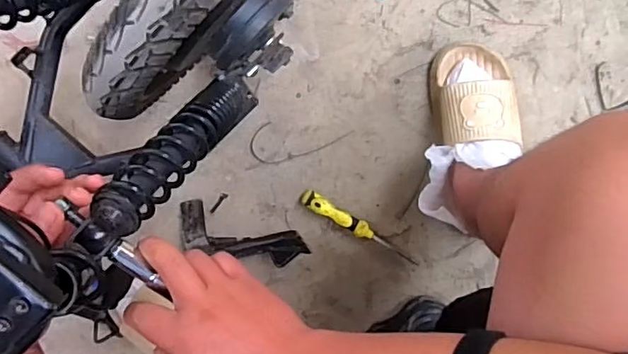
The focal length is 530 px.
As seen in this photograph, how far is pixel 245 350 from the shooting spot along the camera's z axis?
14.67 inches

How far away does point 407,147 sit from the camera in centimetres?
85.5

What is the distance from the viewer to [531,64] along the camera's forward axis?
0.824 meters

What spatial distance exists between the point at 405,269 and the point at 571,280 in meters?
0.573

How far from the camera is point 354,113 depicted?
0.852m

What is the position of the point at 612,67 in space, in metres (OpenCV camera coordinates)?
(0.458, -0.168, 0.811)

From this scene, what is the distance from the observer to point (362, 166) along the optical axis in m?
0.860

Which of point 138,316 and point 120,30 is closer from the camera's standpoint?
point 138,316

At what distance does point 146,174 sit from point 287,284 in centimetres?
50.0

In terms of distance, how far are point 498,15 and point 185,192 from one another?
581mm

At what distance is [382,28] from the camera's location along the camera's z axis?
0.834 metres

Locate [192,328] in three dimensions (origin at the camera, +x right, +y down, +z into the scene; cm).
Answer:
(-8.6, 10.8, 37.6)

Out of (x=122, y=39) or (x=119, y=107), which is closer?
(x=122, y=39)

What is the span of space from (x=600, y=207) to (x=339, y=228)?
23.19 inches

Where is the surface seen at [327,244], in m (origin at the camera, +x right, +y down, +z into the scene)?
(0.023, 0.113, 0.882)

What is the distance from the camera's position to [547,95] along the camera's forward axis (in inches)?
32.61

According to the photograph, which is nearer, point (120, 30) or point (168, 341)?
point (168, 341)

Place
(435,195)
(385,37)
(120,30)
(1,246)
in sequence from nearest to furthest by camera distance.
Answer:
(1,246), (120,30), (435,195), (385,37)

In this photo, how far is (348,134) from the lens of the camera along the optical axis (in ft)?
2.812

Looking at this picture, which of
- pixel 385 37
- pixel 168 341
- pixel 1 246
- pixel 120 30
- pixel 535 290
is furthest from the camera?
pixel 385 37

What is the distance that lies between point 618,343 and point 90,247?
351mm

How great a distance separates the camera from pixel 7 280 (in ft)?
0.926

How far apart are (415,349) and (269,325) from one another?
0.110 m
